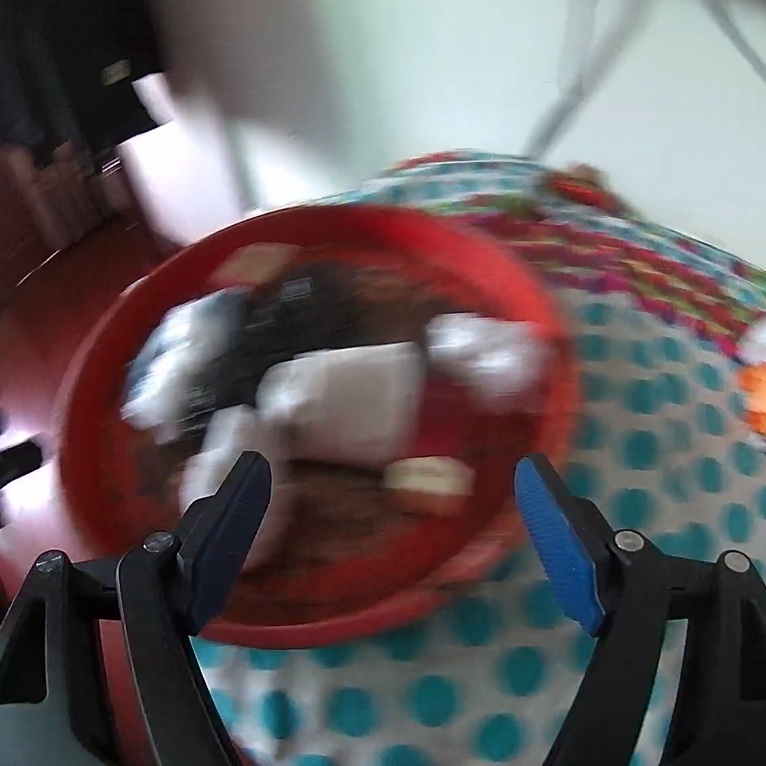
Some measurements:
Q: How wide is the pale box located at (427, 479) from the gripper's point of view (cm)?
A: 3.8cm
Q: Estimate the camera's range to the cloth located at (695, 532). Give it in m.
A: 0.157m
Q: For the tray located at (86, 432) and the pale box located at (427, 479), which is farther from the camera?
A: the tray
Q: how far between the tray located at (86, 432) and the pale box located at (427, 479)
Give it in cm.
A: 22.5cm
